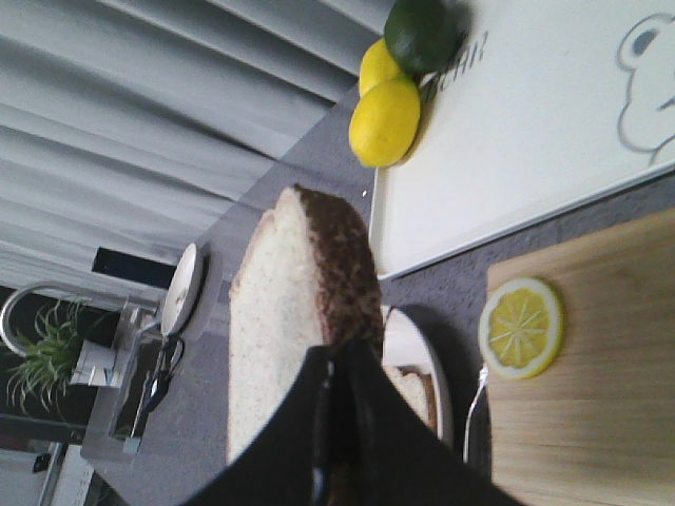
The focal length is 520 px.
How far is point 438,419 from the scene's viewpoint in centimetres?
31.3

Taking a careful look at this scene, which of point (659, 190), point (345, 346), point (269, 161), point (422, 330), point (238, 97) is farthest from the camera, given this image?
point (269, 161)

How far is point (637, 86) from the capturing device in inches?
11.68

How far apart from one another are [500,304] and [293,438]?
0.25 metres

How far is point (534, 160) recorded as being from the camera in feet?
1.14

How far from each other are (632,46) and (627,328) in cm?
17.5

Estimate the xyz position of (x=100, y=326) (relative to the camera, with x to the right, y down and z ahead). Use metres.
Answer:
(-0.915, 0.335, 2.050)

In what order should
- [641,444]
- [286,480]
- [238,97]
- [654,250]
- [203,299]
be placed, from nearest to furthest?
[286,480], [641,444], [654,250], [238,97], [203,299]

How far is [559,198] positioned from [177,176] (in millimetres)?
822

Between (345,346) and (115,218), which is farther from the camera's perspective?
(115,218)

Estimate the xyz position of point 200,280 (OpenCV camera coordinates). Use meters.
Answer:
(-0.285, 0.086, 1.113)

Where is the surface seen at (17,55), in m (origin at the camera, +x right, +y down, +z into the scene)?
(-0.459, -0.269, 0.758)

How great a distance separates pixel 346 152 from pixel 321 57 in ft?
0.47

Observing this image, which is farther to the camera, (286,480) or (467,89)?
(467,89)

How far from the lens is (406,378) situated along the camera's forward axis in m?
0.35

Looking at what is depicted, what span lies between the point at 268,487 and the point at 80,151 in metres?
1.05

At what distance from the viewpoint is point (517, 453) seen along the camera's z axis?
26.9 centimetres

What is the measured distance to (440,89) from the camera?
0.48 metres

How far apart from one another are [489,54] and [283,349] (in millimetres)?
370

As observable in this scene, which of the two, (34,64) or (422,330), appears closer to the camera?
(422,330)

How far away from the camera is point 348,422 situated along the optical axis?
0.329ft

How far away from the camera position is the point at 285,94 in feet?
2.48

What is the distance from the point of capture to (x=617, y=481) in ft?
0.73
